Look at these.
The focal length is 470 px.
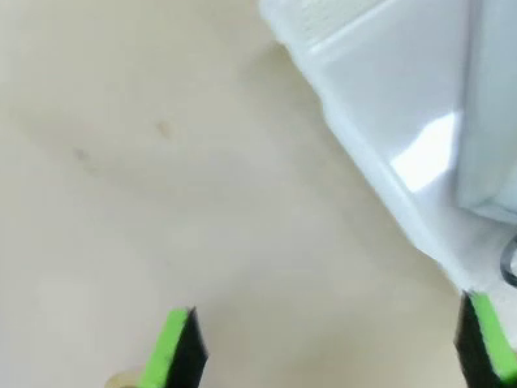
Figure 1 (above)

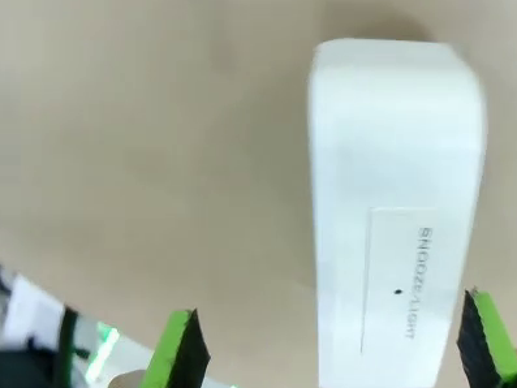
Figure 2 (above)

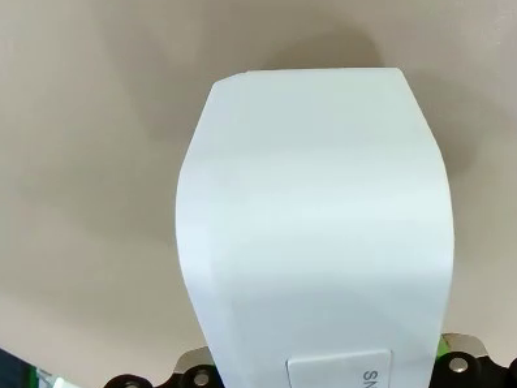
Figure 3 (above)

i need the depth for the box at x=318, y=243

70 mm.

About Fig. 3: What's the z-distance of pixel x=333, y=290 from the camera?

73 mm.

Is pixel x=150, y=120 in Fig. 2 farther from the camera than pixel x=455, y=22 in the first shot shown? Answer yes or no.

No.

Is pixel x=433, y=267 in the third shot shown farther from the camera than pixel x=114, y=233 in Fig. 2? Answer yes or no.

No.

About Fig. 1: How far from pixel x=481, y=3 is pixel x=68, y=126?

290 mm.

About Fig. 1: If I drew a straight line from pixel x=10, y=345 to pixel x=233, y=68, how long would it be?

254 mm.

